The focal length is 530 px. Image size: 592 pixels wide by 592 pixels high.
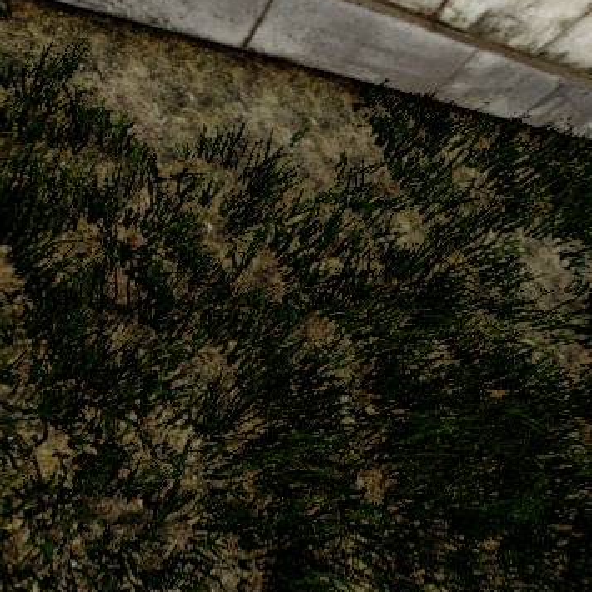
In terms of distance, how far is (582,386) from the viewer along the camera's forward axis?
4.53m

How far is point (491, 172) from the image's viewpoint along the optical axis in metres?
4.63

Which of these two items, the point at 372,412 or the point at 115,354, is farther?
the point at 372,412

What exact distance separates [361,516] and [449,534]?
840 millimetres

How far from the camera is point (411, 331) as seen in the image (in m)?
3.37

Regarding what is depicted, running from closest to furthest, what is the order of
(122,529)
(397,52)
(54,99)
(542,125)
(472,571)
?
(122,529), (54,99), (472,571), (397,52), (542,125)

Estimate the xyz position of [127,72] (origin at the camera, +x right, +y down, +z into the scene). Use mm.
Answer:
(-1103, -1471, 3378)

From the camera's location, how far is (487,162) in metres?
5.10

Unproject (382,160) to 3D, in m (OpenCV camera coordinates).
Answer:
(0.71, -1.13, 4.33)

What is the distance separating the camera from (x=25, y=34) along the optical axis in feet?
10.2

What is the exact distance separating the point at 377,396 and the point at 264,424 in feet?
3.27

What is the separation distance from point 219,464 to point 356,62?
3118mm

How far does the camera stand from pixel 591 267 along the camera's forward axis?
531cm

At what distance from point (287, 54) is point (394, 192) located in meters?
1.35

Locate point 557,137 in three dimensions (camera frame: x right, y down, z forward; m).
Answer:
(2.78, -1.71, 5.59)

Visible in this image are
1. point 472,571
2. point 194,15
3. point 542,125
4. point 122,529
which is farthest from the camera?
point 542,125

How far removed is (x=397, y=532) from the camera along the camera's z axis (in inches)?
120

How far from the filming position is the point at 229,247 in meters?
3.29

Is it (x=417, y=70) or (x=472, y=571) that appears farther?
(x=417, y=70)

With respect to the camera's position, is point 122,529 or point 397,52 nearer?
point 122,529

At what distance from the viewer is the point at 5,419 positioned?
7.17 feet

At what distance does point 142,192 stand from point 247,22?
1.44 m

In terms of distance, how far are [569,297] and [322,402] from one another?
3106mm
